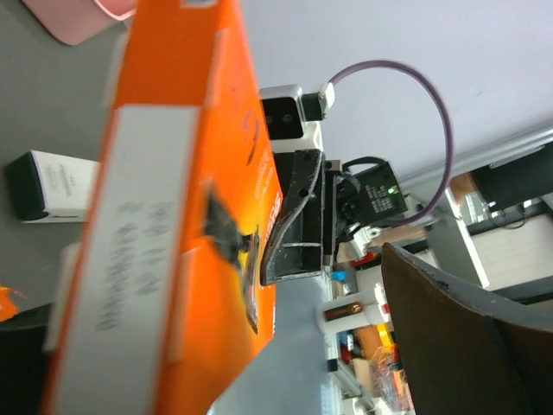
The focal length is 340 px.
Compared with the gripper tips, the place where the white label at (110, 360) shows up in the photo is lower.
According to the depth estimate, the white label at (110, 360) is 2.2 inches from the camera.
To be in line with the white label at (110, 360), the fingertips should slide 1.2 inches to the left.
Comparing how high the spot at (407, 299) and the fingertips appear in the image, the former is lower.
